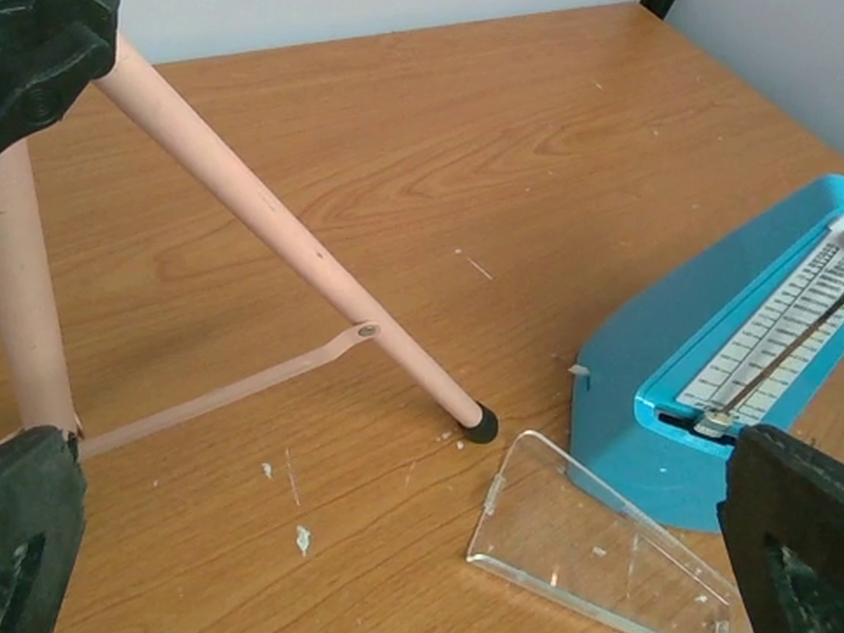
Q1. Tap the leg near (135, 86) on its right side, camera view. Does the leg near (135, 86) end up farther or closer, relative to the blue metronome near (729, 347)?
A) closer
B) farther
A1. B)

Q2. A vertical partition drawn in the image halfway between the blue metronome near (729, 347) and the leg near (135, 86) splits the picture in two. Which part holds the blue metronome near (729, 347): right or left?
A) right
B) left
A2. A)

